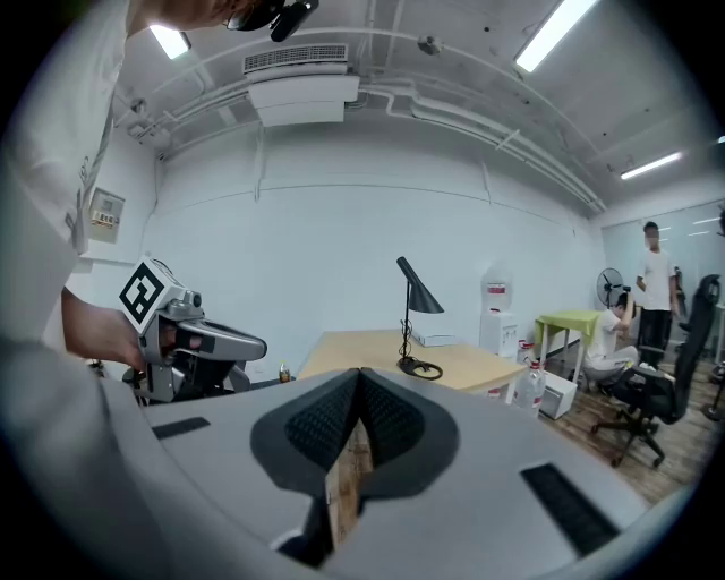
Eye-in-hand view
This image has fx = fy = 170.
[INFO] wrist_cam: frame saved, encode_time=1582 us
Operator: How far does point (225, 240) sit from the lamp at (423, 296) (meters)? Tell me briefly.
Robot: Straight line: 1.89 meters.
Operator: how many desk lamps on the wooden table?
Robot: just one
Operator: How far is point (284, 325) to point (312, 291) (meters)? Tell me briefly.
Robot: Somewhere around 0.41 meters.
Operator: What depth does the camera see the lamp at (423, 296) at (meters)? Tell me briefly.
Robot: The depth is 0.68 meters.
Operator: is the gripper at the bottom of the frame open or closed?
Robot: Its fingertips are together at the front, so it looks closed.
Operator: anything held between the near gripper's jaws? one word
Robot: Nothing
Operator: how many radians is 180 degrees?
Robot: 180 degrees is pi radians, about 3.14.
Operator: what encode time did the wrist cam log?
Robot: 1582 us
